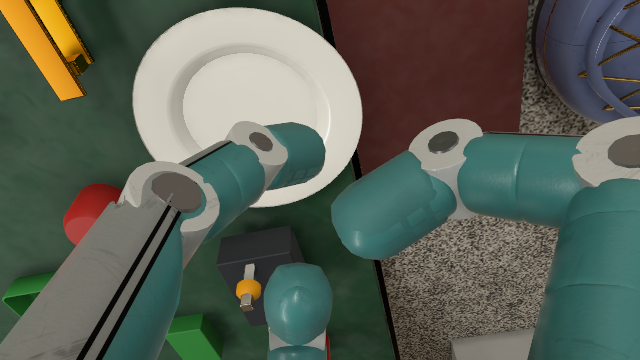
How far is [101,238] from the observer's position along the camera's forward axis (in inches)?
2.72

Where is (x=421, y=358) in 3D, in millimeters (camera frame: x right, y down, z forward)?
(518, 911, 2244)

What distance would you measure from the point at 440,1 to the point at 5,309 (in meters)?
1.115

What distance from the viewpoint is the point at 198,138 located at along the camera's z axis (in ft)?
1.552

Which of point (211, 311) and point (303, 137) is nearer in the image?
point (303, 137)

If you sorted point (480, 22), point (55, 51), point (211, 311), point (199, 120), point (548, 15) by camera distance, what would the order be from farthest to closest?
1. point (480, 22)
2. point (548, 15)
3. point (211, 311)
4. point (199, 120)
5. point (55, 51)

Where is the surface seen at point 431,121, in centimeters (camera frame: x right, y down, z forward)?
(34.1, -17.9, 134.5)

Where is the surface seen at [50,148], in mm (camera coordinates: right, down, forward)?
(-295, -35, 482)

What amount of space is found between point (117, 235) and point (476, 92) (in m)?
1.339

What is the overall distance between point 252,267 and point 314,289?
1.274 feet

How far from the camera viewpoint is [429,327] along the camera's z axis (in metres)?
2.070

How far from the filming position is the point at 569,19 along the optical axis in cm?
101.0

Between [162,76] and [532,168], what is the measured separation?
39.8 cm

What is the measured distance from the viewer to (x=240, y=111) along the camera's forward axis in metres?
0.454

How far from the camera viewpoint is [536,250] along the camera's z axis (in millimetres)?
1751

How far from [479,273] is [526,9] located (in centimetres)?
108.9

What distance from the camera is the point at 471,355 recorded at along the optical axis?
2.061m

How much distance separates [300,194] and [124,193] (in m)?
0.433

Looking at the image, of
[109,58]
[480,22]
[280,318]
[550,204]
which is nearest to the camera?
[550,204]

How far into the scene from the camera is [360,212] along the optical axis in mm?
91

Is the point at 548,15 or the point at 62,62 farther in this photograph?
the point at 548,15

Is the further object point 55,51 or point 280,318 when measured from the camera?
point 55,51

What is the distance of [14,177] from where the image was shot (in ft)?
1.657
